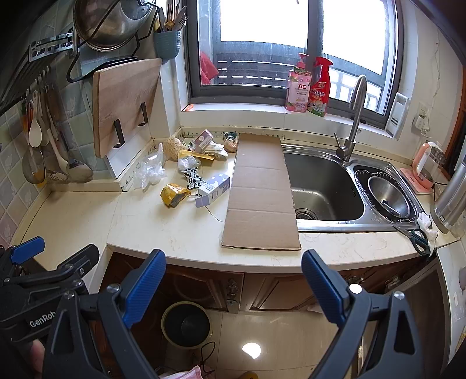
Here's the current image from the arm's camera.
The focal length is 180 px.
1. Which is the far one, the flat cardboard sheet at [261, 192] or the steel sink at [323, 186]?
The steel sink
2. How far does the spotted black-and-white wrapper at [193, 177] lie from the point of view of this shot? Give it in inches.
18.6 in
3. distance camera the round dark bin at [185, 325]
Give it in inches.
30.6 in
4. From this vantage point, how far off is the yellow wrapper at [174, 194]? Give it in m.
0.404 m
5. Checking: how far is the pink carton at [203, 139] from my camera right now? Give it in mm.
517 mm
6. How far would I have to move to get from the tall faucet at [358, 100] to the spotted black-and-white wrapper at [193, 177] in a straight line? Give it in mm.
502 mm
